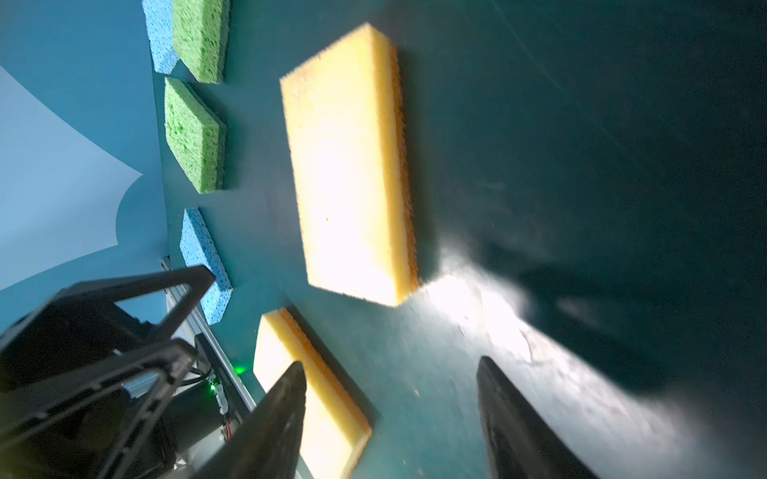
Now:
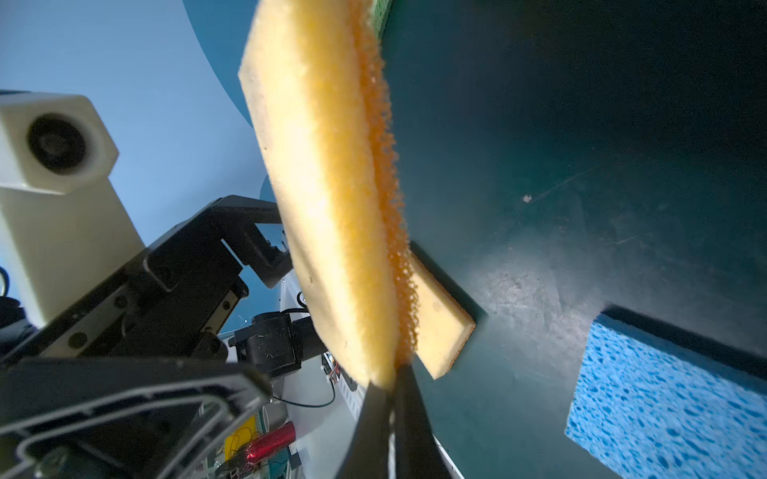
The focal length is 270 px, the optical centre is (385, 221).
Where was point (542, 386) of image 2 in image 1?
out of view
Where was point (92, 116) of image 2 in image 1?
moved
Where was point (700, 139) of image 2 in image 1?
[637, 237]
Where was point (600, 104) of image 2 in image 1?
[498, 160]
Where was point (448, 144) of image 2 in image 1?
hidden
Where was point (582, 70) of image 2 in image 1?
[472, 103]
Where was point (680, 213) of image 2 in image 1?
[610, 341]
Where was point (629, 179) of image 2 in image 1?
[541, 277]
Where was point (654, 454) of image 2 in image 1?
out of view
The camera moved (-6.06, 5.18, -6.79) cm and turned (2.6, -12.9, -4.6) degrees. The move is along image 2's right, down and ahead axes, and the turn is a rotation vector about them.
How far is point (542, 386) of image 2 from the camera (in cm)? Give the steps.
Same point in image 1: out of view, so can't triangulate
Estimated depth ≈ 19.9 cm
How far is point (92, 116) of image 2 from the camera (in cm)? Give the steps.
Same point in image 1: it moved, so can't triangulate
Estimated depth ≈ 10.9 cm
